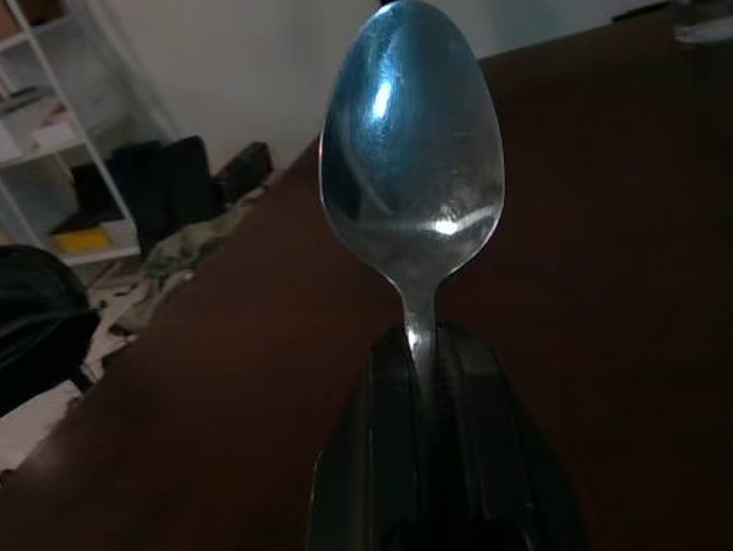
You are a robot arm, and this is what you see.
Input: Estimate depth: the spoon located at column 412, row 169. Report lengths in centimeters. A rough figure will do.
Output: I'd estimate 12 centimeters.
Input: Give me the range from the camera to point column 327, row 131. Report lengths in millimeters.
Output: Somewhere near 130 millimeters.
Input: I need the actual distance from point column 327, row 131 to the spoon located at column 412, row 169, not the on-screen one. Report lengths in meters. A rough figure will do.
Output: I get 0.02 meters.
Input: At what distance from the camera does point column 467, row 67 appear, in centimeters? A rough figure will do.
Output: That's 13 centimeters.
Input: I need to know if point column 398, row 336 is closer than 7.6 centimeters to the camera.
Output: No
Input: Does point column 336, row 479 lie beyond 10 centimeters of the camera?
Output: No
